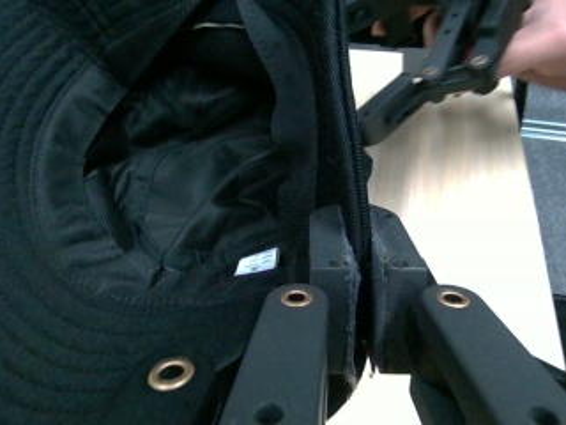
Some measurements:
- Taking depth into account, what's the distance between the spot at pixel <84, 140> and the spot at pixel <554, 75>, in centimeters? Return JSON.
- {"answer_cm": 30.7}
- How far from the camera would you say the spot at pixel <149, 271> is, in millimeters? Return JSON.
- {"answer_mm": 239}
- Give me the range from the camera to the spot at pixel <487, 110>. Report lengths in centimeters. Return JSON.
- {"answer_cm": 30.7}
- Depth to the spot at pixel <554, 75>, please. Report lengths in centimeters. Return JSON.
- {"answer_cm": 21.8}
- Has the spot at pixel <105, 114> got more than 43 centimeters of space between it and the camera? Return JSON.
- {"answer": false}
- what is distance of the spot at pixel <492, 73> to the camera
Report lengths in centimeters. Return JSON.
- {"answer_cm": 17.6}
